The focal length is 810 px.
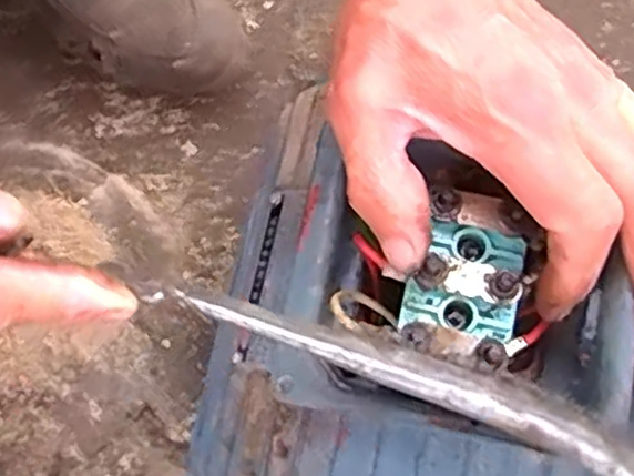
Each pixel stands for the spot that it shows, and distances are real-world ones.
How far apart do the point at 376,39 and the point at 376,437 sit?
0.147 meters

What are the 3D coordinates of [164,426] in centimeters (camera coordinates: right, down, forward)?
(-9.5, 11.7, 50.5)

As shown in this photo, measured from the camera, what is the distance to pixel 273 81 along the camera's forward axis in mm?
558

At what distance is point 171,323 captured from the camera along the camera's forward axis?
1.705 ft

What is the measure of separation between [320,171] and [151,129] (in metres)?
0.269

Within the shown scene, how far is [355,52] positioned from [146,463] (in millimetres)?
329

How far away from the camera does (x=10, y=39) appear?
567mm

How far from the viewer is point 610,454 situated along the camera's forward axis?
0.781ft

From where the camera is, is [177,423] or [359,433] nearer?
[359,433]

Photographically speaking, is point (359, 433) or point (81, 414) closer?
point (359, 433)

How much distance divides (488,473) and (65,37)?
39.1 centimetres

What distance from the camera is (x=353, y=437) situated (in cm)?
31.0

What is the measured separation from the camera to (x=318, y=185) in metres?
0.306

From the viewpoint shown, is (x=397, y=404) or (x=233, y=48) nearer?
(x=397, y=404)

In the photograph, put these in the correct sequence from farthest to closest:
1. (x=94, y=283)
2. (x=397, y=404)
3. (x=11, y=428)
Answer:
(x=11, y=428) > (x=397, y=404) > (x=94, y=283)

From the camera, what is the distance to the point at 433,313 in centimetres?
28.5

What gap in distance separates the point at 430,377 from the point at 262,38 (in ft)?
1.208

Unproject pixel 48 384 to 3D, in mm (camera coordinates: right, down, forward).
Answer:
(-166, 90, 501)

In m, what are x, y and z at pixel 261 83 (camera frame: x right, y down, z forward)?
(-0.039, -0.107, 0.556)

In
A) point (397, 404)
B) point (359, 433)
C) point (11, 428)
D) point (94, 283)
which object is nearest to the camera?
point (94, 283)

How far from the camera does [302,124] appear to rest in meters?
0.387

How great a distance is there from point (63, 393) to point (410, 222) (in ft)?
1.044

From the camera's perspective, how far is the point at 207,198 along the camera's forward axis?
21.22 inches
